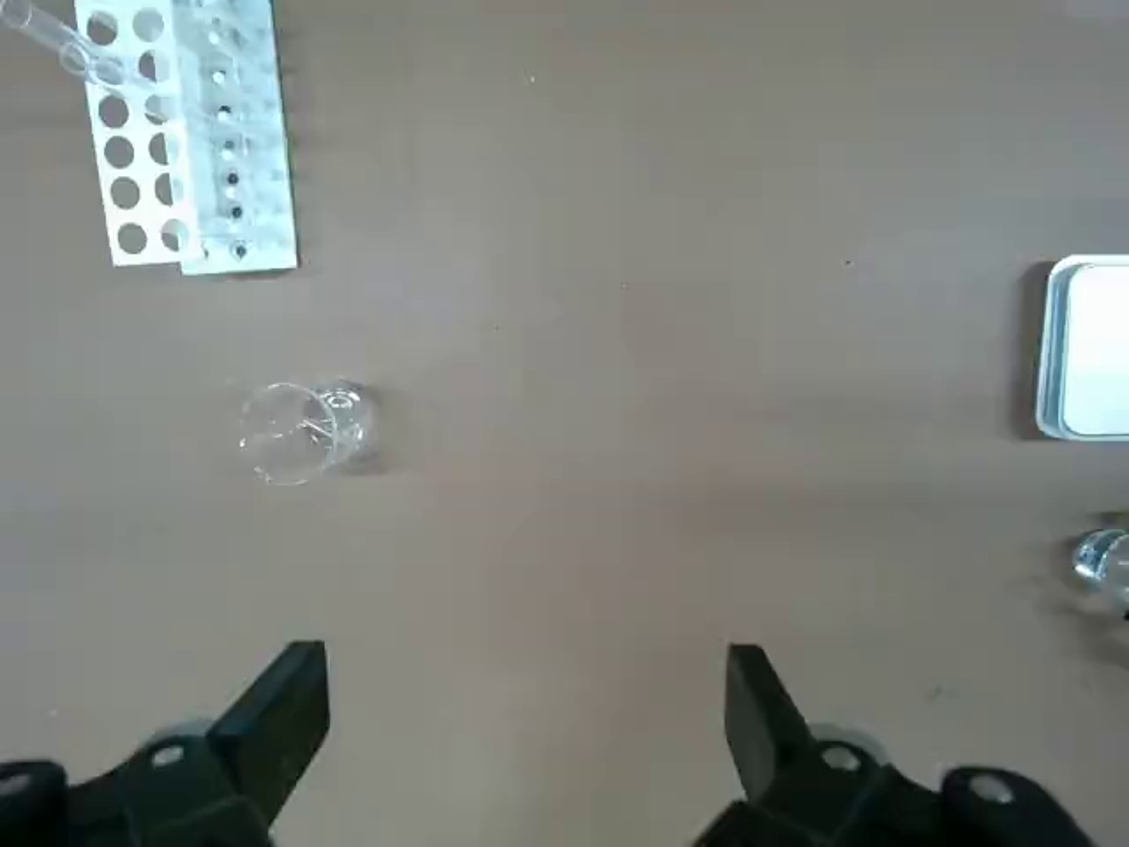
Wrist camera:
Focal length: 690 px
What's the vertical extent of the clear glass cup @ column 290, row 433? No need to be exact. 15 mm
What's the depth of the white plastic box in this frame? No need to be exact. 541 mm
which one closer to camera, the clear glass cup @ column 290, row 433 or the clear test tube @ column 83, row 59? The clear test tube
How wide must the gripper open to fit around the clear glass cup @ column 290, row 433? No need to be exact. 85 mm
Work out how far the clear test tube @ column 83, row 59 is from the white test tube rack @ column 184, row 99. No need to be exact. 61 mm
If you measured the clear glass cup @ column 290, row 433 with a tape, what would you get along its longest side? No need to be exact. 128 mm
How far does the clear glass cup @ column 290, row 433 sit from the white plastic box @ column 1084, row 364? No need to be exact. 670 mm
